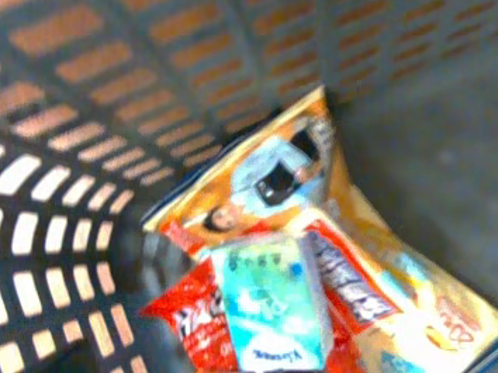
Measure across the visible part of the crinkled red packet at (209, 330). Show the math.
Actual size ≈ 6.3 cm
Opposite edges: (175, 286), (237, 364)
Apparent size = √((237 - 175)² + (364 - 286)²) = 100 px
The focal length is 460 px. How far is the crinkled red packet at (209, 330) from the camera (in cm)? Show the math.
Distance from the camera = focal length × actual size / apparent size = 460 × 6.3 / 100 = 29.0 cm
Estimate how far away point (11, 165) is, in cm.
20.2
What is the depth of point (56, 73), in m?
0.165
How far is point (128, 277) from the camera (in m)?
0.309
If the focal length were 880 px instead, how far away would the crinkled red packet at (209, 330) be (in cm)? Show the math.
Distance from the camera = focal length × actual size / apparent size = 880 × 6.3 / 100 = 55.4 cm
